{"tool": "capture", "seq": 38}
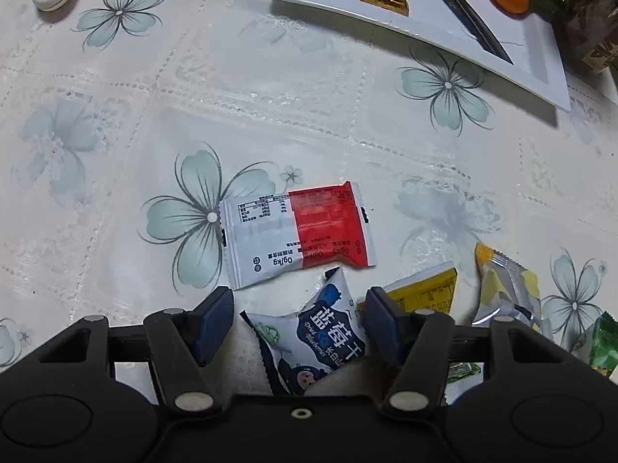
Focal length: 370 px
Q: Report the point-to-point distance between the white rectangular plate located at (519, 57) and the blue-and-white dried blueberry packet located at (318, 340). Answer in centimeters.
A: The blue-and-white dried blueberry packet located at (318, 340) lies at a distance from the white rectangular plate located at (519, 57) of about 28.2 cm.
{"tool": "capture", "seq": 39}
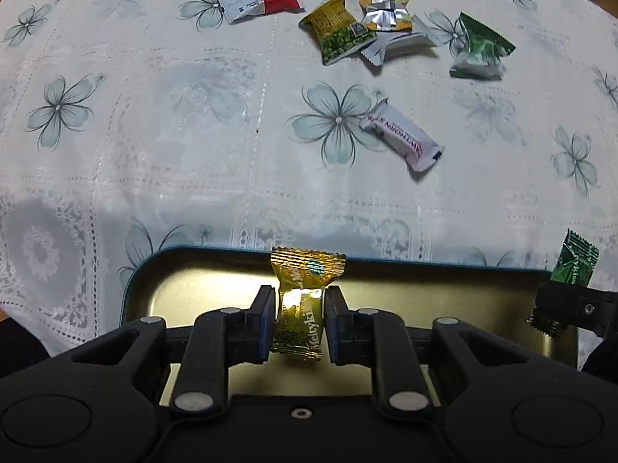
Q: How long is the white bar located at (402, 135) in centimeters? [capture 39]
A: The actual length of the white bar located at (402, 135) is close to 6.5 cm.
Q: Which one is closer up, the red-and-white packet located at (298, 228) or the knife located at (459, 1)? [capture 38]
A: Out of the red-and-white packet located at (298, 228) and the knife located at (459, 1), closest to the camera is the red-and-white packet.
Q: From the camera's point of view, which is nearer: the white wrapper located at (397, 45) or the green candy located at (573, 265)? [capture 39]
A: Out of the white wrapper located at (397, 45) and the green candy located at (573, 265), closest to the camera is the green candy.
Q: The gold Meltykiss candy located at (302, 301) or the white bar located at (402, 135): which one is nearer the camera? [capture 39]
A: Checking the gold Meltykiss candy located at (302, 301) against the white bar located at (402, 135), the one with less depth is the gold Meltykiss candy.
